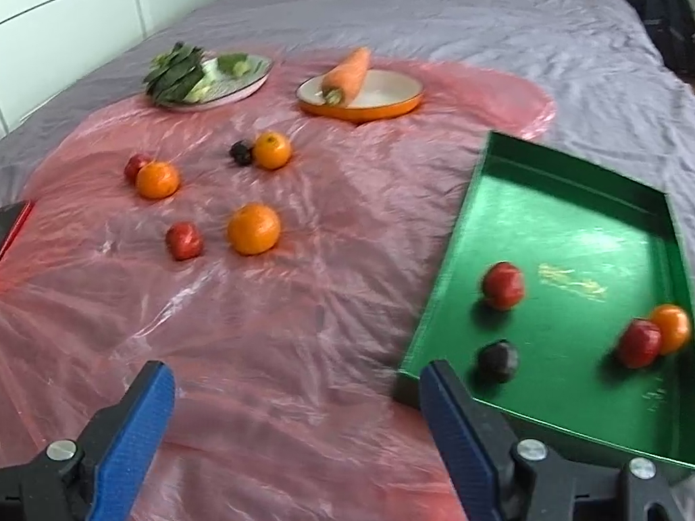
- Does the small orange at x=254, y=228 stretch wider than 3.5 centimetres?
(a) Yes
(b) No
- a
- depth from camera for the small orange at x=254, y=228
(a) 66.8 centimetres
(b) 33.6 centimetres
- b
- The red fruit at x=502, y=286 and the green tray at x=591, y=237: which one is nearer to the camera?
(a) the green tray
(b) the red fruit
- b
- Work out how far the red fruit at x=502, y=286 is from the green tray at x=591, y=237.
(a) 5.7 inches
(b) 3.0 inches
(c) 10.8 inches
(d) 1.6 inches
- a
